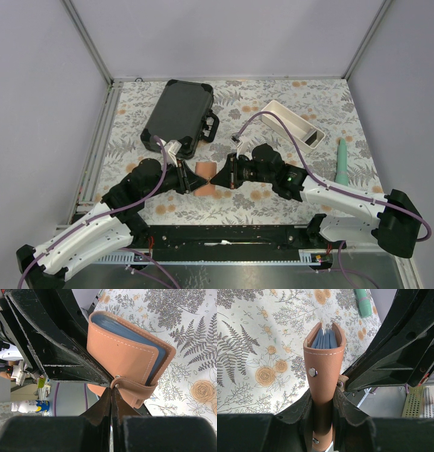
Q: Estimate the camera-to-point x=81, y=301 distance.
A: 25.0 inches, roughly.
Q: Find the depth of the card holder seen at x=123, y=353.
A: Approximately 4.7 inches.
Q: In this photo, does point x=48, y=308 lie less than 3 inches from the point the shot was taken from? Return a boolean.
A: false
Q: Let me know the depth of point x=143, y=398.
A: 5.8 inches from the camera.
